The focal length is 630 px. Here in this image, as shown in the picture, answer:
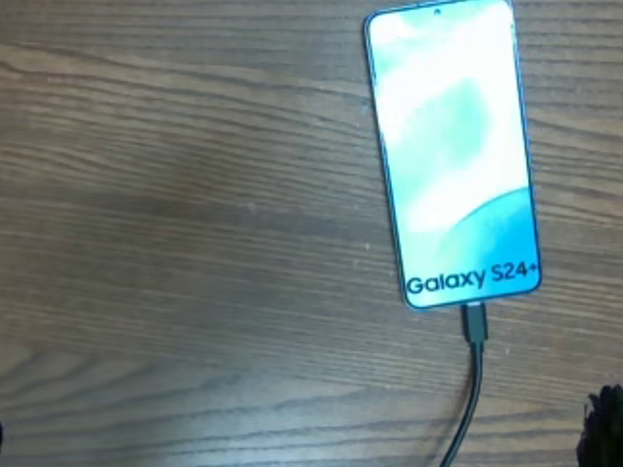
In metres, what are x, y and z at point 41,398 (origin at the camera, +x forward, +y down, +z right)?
(0.349, 0.092, -0.151)

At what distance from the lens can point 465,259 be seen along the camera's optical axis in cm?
33.6

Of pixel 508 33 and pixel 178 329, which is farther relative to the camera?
pixel 178 329

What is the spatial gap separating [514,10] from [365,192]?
4.80 inches

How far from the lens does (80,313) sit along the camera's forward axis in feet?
1.121

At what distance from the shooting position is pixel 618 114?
33.5 centimetres

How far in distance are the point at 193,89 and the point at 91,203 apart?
3.23 inches

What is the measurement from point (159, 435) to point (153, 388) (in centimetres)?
2.7

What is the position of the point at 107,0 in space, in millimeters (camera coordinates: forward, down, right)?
(316, -120, -106)

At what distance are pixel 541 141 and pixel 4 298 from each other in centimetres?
30.2

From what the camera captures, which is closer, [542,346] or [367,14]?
[367,14]

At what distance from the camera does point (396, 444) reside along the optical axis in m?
0.360

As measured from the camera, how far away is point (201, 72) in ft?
1.062

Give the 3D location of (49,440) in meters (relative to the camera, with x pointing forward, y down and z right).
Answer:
(0.353, 0.117, -0.148)

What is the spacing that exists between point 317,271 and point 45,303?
150 millimetres

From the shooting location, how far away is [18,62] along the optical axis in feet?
1.048

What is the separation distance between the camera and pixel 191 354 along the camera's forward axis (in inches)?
13.68

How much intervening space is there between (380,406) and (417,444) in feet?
0.103

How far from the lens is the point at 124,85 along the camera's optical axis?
1.061ft

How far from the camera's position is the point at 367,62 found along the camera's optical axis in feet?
1.066
